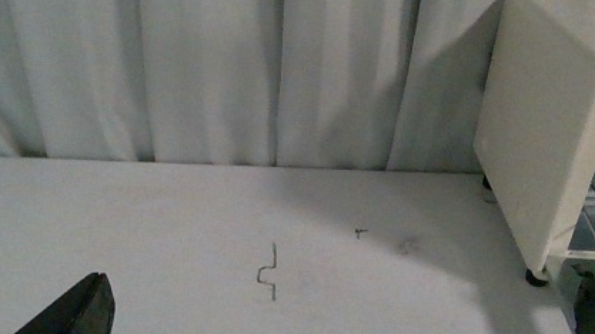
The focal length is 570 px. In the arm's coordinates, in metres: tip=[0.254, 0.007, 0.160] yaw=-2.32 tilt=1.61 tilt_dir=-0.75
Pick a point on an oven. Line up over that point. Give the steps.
Oven: pixel (581, 136)
Spot straight below the gripper: below the picture
Gap right in the picture ≈ 0.189 m
Gap up in the picture ≈ 0.246 m
Picture right, in the arm's axes = (cos(yaw), sin(yaw)) = (cos(-2.32), sin(-2.32)) = (-0.681, -0.732)
Picture up, in the arm's axes = (-sin(yaw), cos(yaw)) = (0.732, -0.681)
Move = gap right × picture right + gap up × picture up = 0.189 × (-0.681, -0.732) + 0.246 × (0.732, -0.681) = (0.051, -0.306) m
Goal = tip + move = (0.254, 0.007) + (0.051, -0.306) = (0.305, -0.299) m
Length of the move = √(0.051² + (-0.306)²) = 0.310 m
Lined up to begin with (within 0.02 m)? 0.310 ≥ 0.02, so no
